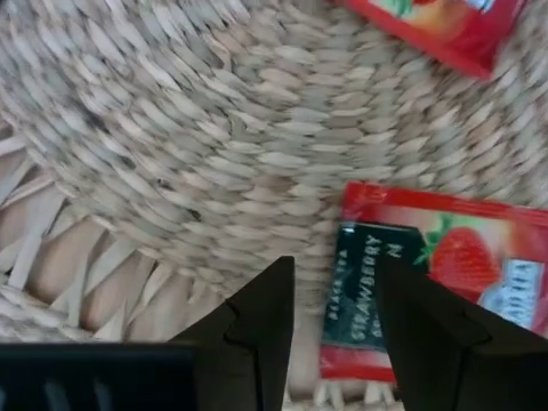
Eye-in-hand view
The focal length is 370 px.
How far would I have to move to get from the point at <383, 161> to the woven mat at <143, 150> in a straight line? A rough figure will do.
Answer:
8 centimetres.
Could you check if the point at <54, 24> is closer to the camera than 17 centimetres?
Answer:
Yes.
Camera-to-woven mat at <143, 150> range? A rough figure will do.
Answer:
12 centimetres.
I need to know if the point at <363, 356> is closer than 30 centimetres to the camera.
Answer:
Yes.
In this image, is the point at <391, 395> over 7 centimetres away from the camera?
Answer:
Yes.
